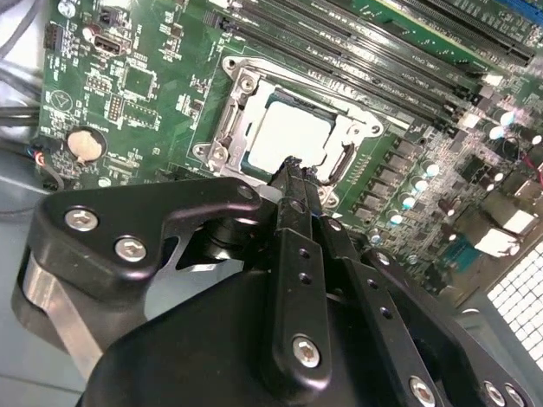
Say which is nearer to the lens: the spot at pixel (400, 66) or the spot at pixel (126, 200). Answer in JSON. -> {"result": "spot at pixel (126, 200)"}
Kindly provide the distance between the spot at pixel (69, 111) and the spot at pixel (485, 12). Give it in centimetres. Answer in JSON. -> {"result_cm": 23.8}
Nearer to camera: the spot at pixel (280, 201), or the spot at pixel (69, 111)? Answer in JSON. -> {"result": "spot at pixel (280, 201)"}
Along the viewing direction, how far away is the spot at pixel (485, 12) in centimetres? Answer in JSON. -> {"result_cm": 17.7}
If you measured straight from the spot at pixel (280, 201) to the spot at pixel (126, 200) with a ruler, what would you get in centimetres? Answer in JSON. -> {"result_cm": 5.6}
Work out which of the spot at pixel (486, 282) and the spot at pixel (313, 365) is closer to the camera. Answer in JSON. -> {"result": "spot at pixel (313, 365)"}
